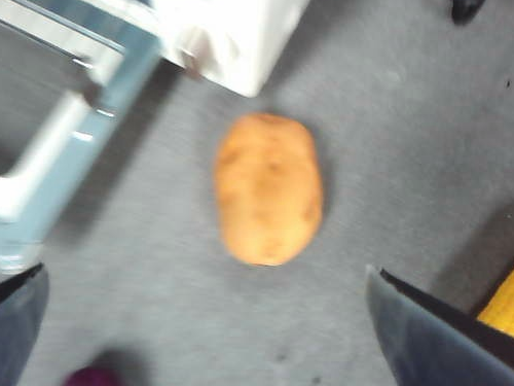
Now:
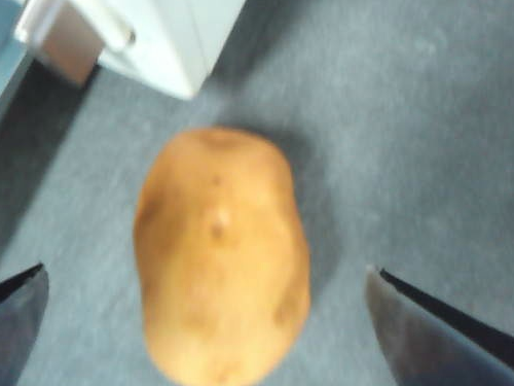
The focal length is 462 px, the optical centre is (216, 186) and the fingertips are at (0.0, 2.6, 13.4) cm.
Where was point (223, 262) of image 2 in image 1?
[276, 183]
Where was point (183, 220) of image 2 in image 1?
[255, 160]
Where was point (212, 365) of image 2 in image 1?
[266, 241]
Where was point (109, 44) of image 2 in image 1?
[216, 61]
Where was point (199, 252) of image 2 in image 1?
[263, 178]
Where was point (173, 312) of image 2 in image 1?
[245, 212]
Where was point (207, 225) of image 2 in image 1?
[268, 163]
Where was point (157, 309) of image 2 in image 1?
[235, 211]
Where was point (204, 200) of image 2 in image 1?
[267, 149]
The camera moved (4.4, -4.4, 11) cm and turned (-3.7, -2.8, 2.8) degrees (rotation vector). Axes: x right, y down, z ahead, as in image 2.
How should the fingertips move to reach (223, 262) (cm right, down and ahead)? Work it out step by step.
In image 1: (276, 183)
Lens distortion: small
Without the rotation = (276, 183) rotated by (3.7, 2.8, -2.8) degrees = (298, 149)
Disparity in y = 149 - 262 = -113 px
Pixels from centre = 149 - 186 = -37 px
Depth = (focal length * move down - pixels from centre * move ahead) / disparity = (462 * (-4.4) - (-37) * 11) / (-113) = (-2032.8 - (-407)) / (-113) = -1625.8 / (-113) = 14.4 cm
Right of the camera = (x - centre x) * depth / focal length = (223 - 216) * 14.4 / 462 = 0.2 cm
Down from the camera = (y - centre y) * depth / focal length = (262 - 186) * 14.4 / 462 = 2.4 cm
Offset = (right, down, depth) - fingertips = (0.2, 2.4, 14.4) - (0.0, 2.6, 13.4) = (0.2, -0.2, 1.0) cm
Is that point where the fingertips would close? maybe
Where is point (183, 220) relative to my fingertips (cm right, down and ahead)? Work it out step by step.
In image 1: (255, 160)
Lens distortion: small
Without the rotation = (255, 160) rotated by (3.7, 2.8, -2.8) degrees = (276, 127)
Disparity in x = 276 - 183 = 93 px
Pixels from centre = 276 - 216 = 60 px
Depth = (focal length * move right - pixels from centre * move ahead) / disparity = (462 * 4.4 - 60 * 11) / 93 = (2032.8 - 660) / 93 = 1372.8 / 93 = 14.8 cm
Right of the camera = (x - centre x) * depth / focal length = (183 - 216) * 14.8 / 462 = -1.1 cm
Down from the camera = (y - centre y) * depth / focal length = (220 - 186) * 14.8 / 462 = 1.1 cm
Offset = (right, down, depth) - fingertips = (-1.1, 1.1, 14.8) - (0.0, 2.6, 13.4) = (-1.1, -1.5, 1.4) cm
Is that point where the fingertips would close? no
